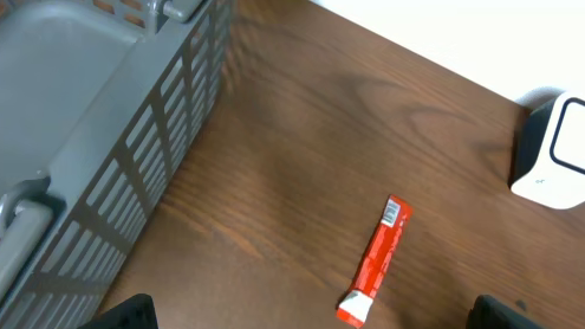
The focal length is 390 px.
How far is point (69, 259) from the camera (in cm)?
20.0
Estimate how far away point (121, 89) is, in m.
0.15
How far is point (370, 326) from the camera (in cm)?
41.1
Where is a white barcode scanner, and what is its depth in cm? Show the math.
Pixel: (567, 133)
Endpoints: (547, 205), (579, 97)
Apparent span = √((579 − 547)² + (205 − 97)²) = 113 px
True span ≈ 13.8 cm
Distance from the camera = focal length × true span ÷ apparent span = 390 × 13.8 ÷ 113 = 47.6 cm
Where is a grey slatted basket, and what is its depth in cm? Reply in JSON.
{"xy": [97, 174], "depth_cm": 14.0}
